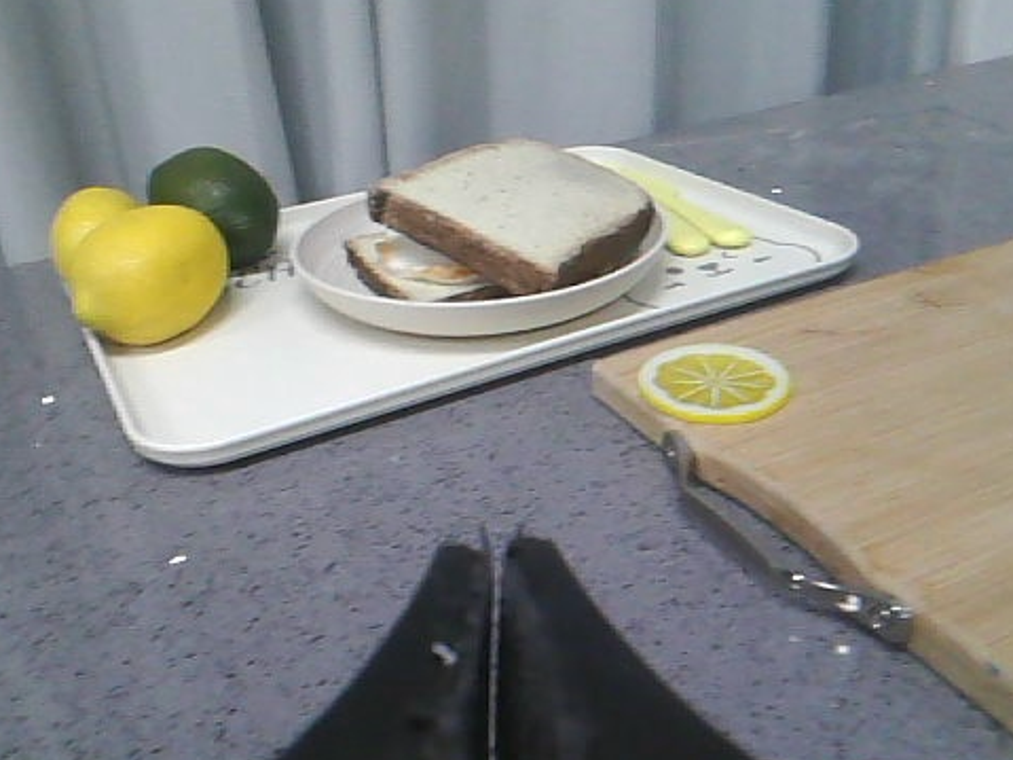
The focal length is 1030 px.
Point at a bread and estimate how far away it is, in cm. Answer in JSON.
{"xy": [514, 208], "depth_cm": 51.6}
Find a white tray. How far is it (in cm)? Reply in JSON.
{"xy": [233, 386], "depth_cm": 47.1}
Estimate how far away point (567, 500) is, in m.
0.368
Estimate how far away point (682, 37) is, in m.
0.828
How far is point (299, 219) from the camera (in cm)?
66.2
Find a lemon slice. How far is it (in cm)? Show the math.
Location: (717, 382)
Edge pixels: (637, 384), (792, 384)
Size in pixels = 792 - 637 = 155 px
Physical size ≈ 5.9 cm
Distance from the camera = focal length * physical size / size in pixels = 1030 * 5.9 / 155 = 39.2 cm
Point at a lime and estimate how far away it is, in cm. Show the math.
Location: (214, 200)
Edge pixels: (169, 156), (272, 244)
Size in pixels = sqrt((272 - 169)^2 + (244 - 156)^2) = 135 px
Physical size ≈ 7.6 cm
Distance from the camera = focal length * physical size / size in pixels = 1030 * 7.6 / 135 = 58.0 cm
